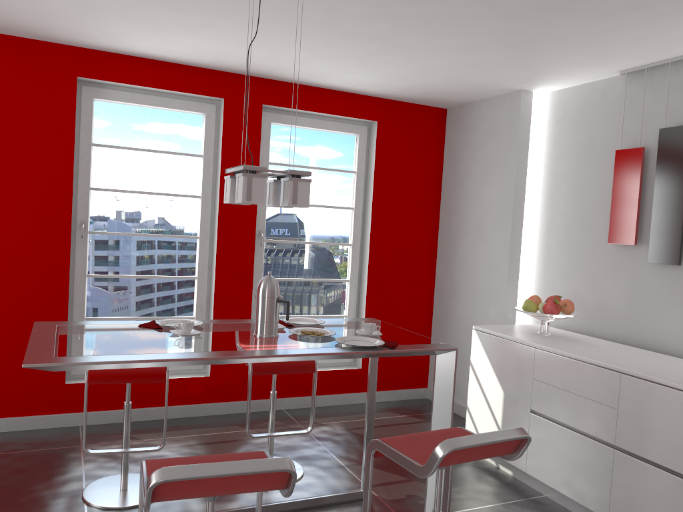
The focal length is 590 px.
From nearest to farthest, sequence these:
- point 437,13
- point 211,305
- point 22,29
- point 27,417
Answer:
point 437,13
point 22,29
point 27,417
point 211,305

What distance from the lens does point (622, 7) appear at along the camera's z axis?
275 centimetres

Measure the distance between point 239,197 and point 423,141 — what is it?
120 inches

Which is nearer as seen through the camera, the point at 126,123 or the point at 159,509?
the point at 159,509

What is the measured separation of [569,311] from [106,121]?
3.41 m

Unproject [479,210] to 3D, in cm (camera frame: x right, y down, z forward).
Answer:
(111, -37, 479)

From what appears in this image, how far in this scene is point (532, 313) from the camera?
371cm

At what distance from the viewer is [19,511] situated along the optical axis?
2924mm

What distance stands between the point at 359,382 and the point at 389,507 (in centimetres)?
189

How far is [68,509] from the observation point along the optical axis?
297 cm

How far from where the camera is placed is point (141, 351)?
7.13ft

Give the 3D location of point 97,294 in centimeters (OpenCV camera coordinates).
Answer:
(-176, 28, 425)

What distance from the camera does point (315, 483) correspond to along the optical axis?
11.3 ft

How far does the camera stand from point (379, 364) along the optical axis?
202 inches

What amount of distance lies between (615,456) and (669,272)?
3.88 feet

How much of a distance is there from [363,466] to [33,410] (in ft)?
7.69

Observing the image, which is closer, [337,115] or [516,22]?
[516,22]

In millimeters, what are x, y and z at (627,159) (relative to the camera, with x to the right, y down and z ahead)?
(1794, -609, 3713)

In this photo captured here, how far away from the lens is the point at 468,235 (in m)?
4.91

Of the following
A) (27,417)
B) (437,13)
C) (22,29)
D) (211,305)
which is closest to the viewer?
(437,13)

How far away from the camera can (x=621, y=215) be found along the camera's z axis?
374cm

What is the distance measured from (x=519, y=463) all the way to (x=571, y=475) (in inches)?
16.0

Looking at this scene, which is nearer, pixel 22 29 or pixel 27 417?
pixel 22 29
